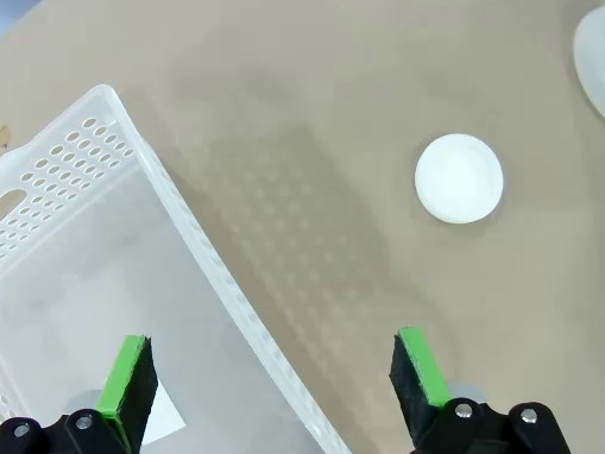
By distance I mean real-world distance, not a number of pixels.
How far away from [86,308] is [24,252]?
0.205 feet

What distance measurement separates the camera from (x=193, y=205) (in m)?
0.257

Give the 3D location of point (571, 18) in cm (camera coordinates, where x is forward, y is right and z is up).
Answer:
(26.6, 21.5, 16.3)

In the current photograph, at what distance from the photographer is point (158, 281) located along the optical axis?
0.252 m

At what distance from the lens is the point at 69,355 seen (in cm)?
24.9

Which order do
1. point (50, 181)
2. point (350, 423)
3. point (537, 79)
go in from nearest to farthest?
point (50, 181), point (350, 423), point (537, 79)

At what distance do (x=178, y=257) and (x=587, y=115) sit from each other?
298mm

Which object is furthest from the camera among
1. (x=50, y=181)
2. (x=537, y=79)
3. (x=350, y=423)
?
(x=537, y=79)

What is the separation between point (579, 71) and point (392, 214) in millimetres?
185

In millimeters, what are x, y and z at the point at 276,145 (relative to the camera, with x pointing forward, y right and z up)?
(260, -16, 50)

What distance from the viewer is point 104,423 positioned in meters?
0.089

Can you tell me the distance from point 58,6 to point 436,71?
0.301 metres

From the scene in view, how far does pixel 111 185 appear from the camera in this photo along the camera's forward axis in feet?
0.849

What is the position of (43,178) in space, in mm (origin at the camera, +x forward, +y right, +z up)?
(211, -145, 27)

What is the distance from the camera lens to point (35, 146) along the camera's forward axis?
0.188 m

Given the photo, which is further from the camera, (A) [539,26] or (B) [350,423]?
(A) [539,26]

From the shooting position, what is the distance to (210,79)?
268 mm

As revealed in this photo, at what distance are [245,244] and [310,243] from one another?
0.039 meters

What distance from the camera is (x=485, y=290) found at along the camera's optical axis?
0.803 ft

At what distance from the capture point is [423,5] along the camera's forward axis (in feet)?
0.885

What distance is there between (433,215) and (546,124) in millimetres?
108

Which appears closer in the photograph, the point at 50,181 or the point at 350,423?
the point at 50,181
